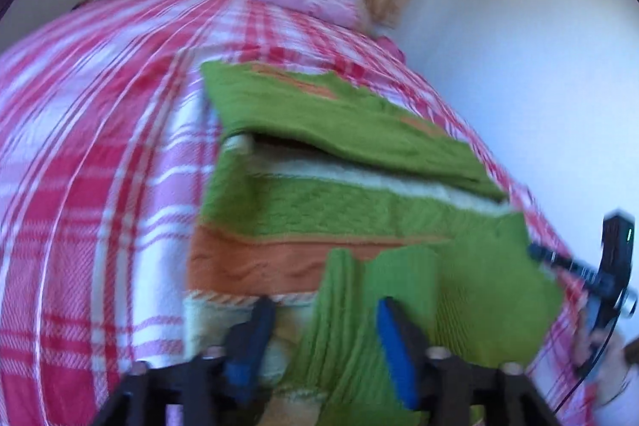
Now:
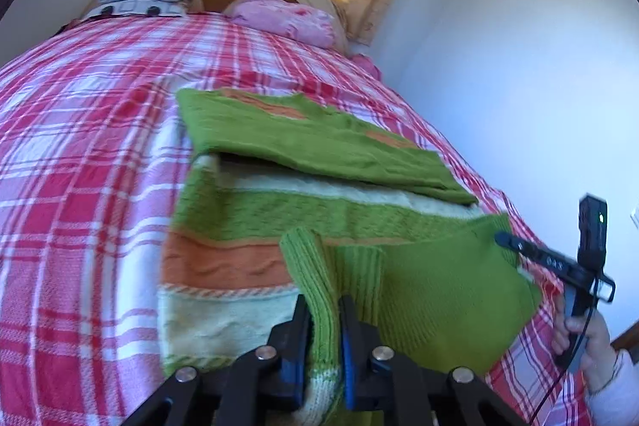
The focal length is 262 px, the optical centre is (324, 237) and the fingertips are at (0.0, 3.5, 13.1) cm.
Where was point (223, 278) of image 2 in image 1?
[259, 282]
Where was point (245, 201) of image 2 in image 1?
[282, 189]
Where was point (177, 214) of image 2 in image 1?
[206, 206]
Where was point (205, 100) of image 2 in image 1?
[233, 74]
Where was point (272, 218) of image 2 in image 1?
[312, 211]
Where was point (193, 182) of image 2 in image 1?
[224, 167]
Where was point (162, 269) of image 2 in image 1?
[189, 271]
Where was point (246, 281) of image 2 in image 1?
[283, 285]
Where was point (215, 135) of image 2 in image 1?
[250, 114]
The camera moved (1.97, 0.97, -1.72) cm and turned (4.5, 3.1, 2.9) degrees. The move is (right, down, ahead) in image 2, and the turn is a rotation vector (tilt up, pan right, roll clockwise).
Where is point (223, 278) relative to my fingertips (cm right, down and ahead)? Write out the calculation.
Same point in image 1: (259, 282)
Lens distortion: small
Corrected for the turn = (259, 282) rotated by (-4.5, -3.1, -2.9) degrees = (245, 308)
Disparity in y = 308 − 278 = 30 px
Pixels from centre = 308 − 237 = 71 px
Depth = (focal length × move down − pixels from centre × move ahead) ÷ disparity = (262 × 0.97 − 71 × (-1.72)) ÷ 30 = (254.14 − (-122.12)) ÷ 30 = 376.26 ÷ 30 = 12.5 cm
Right of the camera ≈ -5.1 cm
Down from the camera ≈ 2.1 cm
Offset = (right, down, depth) − fingertips = (-5.1, 2.1, 12.5) − (0.0, 3.5, 13.1) = (-5.1, -1.4, -0.6) cm
Would the fingertips close on that exact spot? no
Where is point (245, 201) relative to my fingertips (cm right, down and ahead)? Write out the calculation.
Same point in image 1: (282, 189)
Lens distortion: too large to triangulate
Depth ≈ 17.9 cm
Right of the camera ≈ -5.6 cm
Down from the camera ≈ -2.6 cm
Offset = (right, down, depth) − fingertips = (-5.6, -2.6, 17.9) − (0.0, 3.5, 13.1) = (-5.6, -6.1, 4.8) cm
Would the fingertips close on that exact spot? no
